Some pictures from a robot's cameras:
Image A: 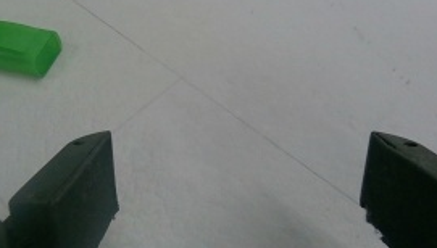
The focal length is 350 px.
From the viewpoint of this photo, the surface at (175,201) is 13.4 cm away.
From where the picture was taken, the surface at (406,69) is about 17.4 cm away.
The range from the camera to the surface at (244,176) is 14.1 cm.
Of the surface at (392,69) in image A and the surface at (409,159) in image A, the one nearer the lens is the surface at (409,159) in image A.
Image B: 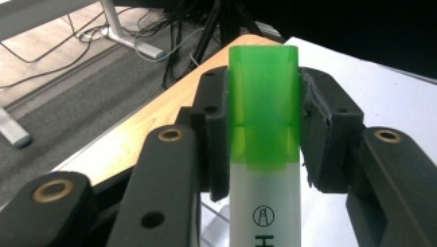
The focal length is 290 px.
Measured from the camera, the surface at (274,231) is 10.0 cm away.
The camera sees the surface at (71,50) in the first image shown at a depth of 17.7 cm.
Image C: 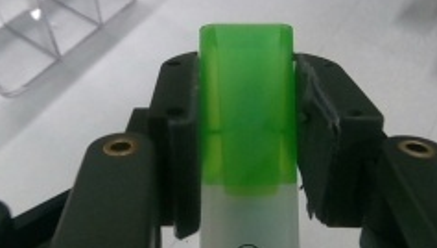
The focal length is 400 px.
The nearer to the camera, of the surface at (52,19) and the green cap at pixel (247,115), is the green cap at pixel (247,115).
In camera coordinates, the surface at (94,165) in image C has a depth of 7.3 cm.
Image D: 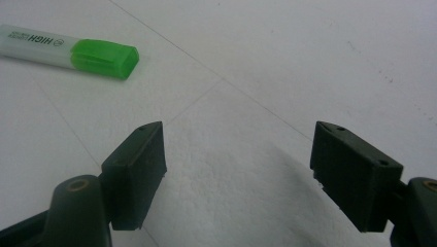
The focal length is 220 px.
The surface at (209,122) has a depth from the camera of 13.4 cm.
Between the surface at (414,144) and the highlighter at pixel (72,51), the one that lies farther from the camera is the highlighter at pixel (72,51).
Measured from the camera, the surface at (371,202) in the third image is 8.3 cm away.
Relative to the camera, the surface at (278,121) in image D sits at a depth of 13.2 cm.
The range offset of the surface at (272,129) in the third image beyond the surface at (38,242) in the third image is 2.8 cm.
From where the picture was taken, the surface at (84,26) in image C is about 27.9 cm away.
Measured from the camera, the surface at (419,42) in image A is 18.5 cm away.
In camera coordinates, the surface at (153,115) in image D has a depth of 13.9 cm.
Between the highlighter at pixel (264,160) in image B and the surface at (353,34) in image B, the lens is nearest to the highlighter at pixel (264,160) in image B.
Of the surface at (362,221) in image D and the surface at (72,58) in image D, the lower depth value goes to the surface at (362,221) in image D.
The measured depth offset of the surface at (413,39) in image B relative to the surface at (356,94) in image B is 55.6 cm.
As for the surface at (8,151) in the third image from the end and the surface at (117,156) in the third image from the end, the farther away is the surface at (8,151) in the third image from the end.
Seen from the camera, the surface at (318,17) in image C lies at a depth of 31.8 cm.
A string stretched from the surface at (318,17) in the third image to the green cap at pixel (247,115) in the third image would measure 24.4 cm.
